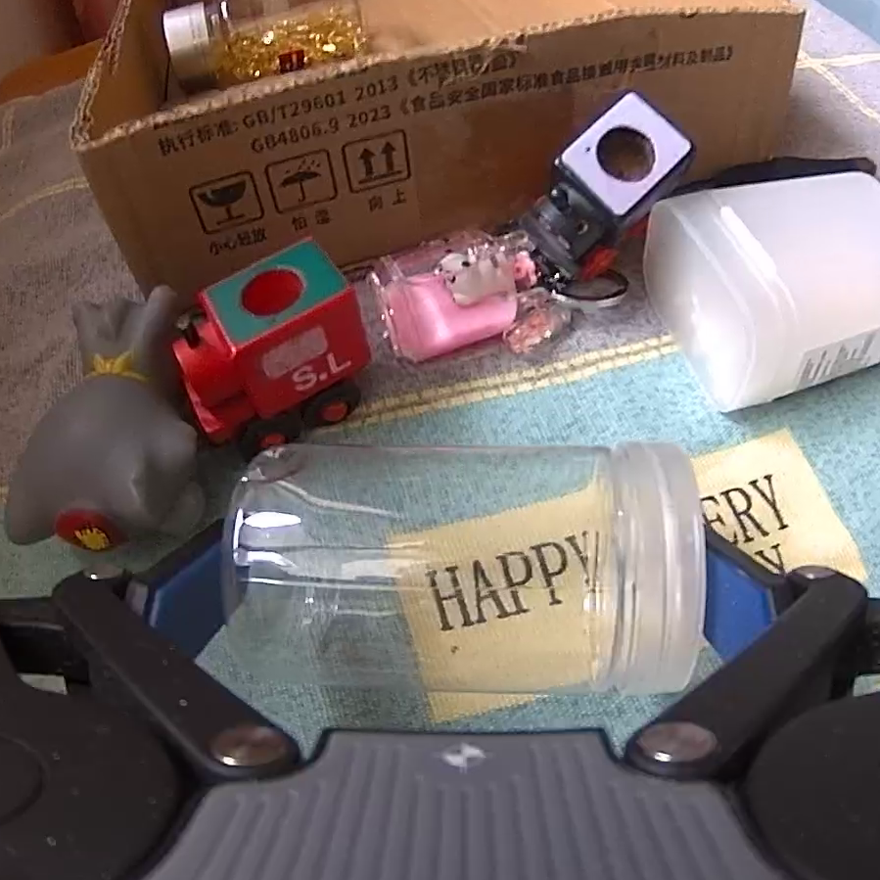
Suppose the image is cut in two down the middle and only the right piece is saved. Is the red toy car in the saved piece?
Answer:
No
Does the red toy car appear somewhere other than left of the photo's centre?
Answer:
No
